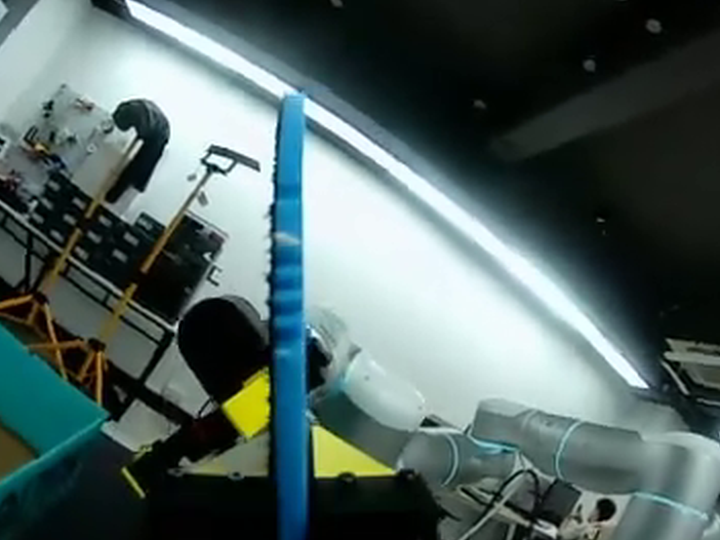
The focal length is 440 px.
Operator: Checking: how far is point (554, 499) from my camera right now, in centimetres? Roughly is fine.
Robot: 334 cm.
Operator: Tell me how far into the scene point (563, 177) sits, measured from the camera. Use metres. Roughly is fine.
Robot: 3.26 m.
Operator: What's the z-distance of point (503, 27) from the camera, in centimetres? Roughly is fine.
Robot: 236 cm.
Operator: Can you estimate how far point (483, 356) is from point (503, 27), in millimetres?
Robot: 2481 mm.
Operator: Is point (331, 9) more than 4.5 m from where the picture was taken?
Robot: No.
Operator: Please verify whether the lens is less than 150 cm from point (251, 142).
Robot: No.
